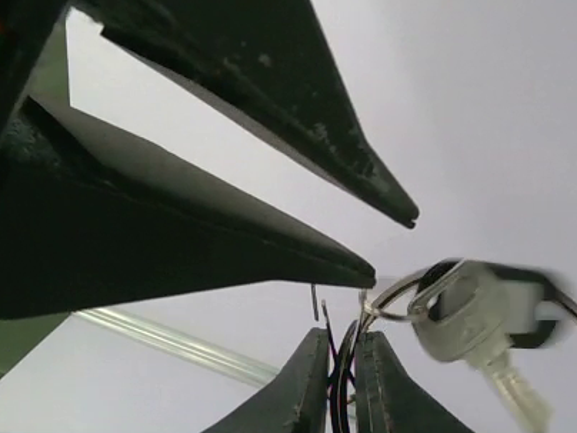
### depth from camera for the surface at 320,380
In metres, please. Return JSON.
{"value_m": 0.100}

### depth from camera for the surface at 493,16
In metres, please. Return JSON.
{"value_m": 0.592}

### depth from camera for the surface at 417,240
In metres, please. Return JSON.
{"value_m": 0.741}

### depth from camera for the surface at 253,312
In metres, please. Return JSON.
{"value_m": 0.899}

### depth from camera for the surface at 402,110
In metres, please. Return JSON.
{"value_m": 0.675}

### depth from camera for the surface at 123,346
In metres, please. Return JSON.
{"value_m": 0.936}

